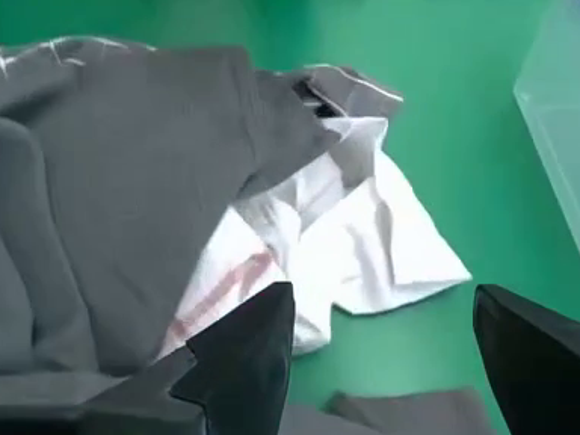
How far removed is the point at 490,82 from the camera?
0.472 metres

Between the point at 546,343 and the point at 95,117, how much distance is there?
0.253 m

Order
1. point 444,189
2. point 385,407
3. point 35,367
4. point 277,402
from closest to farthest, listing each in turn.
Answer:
point 277,402, point 35,367, point 385,407, point 444,189

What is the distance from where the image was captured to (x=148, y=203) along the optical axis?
0.813ft

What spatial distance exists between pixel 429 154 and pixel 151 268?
27.8 centimetres

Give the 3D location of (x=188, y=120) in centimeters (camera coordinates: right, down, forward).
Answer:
(-5.4, -5.3, 27.3)

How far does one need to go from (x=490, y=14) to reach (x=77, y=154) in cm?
46.7

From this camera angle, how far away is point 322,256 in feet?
1.099

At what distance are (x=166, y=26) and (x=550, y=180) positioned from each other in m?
0.396

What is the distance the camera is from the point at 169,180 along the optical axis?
25.3 cm

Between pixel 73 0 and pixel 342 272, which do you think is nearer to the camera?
pixel 342 272

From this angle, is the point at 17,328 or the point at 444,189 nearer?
the point at 17,328

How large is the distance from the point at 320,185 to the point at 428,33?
0.278 meters

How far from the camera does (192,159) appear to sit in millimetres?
260

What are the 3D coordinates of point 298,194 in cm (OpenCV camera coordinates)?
(0.6, -1.5, 31.7)

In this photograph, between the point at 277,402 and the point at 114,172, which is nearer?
the point at 277,402

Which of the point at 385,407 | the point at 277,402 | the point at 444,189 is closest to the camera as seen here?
the point at 277,402

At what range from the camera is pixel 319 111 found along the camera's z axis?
34.8cm

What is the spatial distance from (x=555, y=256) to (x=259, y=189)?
9.95 inches

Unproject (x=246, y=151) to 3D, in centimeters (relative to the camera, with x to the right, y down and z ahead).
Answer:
(-2.3, -3.7, 28.2)

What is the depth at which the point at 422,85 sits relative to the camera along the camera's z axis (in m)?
0.468

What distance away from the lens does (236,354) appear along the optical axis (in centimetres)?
7.1

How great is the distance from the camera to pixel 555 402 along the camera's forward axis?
0.073 metres
